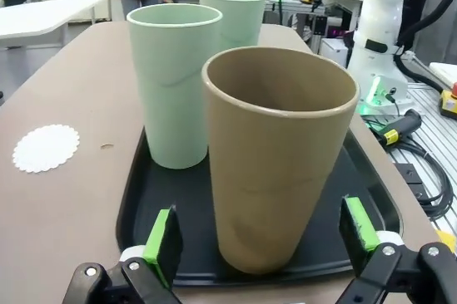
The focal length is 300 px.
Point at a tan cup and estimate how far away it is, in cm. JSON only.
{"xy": [254, 120], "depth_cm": 13.0}
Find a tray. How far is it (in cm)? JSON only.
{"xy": [154, 187], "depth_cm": 28.3}
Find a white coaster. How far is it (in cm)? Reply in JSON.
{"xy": [47, 147], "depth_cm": 30.4}
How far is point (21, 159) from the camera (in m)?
0.279
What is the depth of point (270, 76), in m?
0.204
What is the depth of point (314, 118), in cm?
12.9
